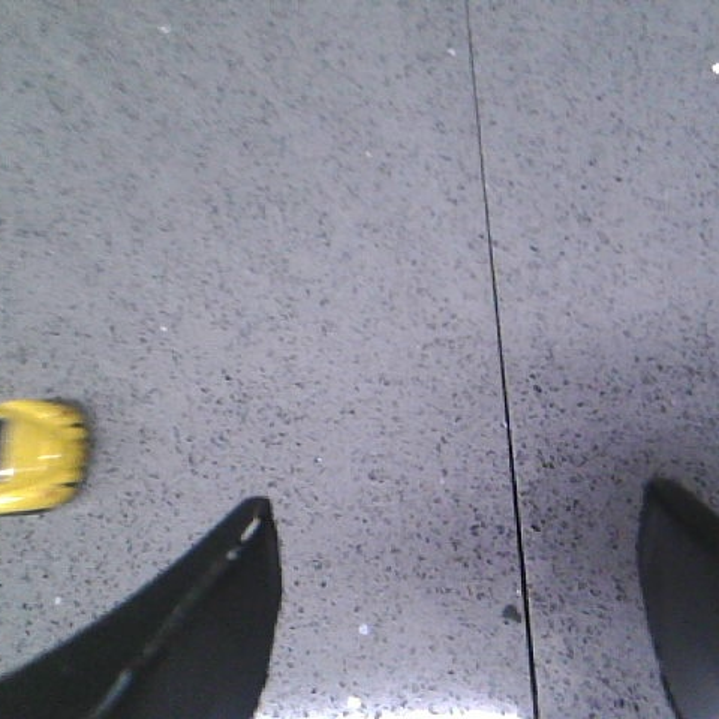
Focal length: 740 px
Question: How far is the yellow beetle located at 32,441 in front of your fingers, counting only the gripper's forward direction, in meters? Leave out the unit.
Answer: 0.166

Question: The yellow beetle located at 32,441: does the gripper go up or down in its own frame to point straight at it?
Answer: down

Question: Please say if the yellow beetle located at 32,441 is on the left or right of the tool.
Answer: left

